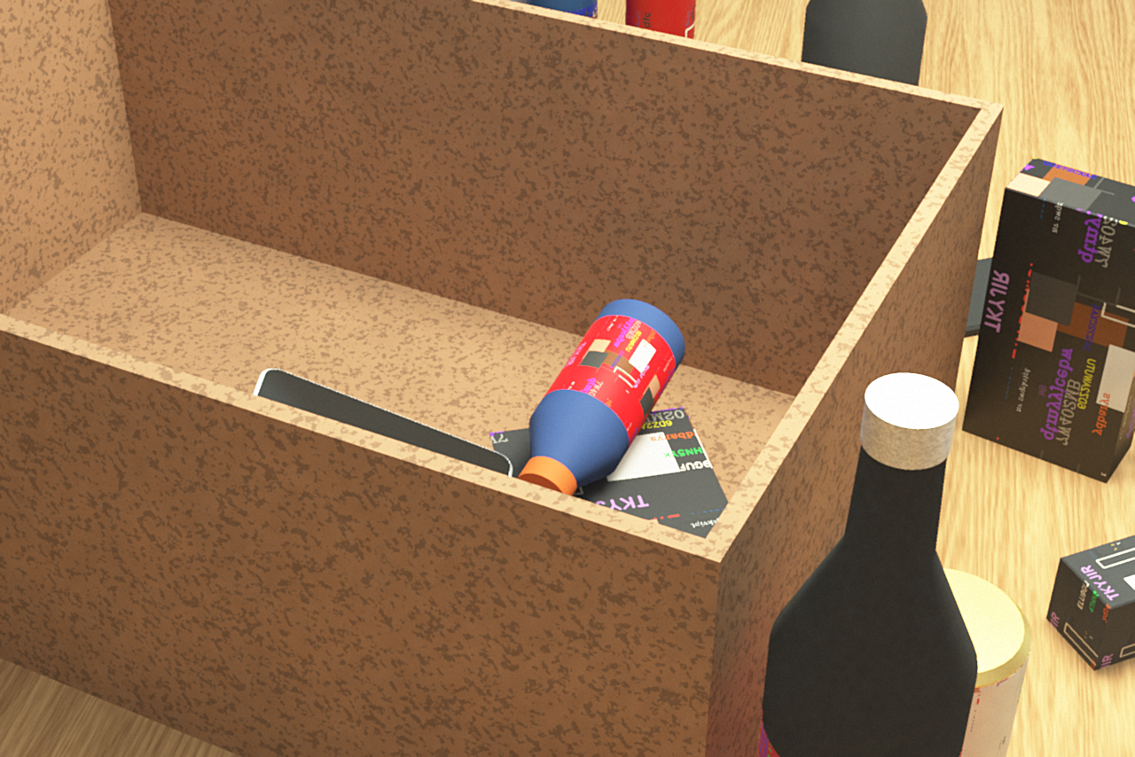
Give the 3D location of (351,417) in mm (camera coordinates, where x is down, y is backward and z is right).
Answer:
(21, -941, -117)

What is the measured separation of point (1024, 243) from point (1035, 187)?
0.032 m

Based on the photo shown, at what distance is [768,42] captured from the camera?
4.870 feet

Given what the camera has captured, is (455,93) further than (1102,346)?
Yes

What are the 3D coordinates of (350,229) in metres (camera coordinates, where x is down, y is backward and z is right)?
(-0.100, -1.159, -0.145)

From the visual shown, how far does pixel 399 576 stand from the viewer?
2.321 ft

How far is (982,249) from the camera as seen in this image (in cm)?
121.3

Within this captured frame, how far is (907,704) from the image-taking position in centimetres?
60.1

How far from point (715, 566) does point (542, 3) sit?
0.769 meters

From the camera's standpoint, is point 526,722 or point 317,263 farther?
point 317,263

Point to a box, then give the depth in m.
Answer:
[1060,323], 0.968 m

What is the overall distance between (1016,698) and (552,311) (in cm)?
45.6

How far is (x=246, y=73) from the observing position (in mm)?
1126

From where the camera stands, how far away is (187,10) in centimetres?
112.0

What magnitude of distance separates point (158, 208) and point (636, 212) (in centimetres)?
38.2

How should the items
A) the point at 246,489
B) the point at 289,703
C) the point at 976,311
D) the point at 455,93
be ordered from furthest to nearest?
1. the point at 976,311
2. the point at 455,93
3. the point at 289,703
4. the point at 246,489

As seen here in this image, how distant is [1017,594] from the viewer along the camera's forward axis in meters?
0.929

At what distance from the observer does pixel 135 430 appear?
734mm
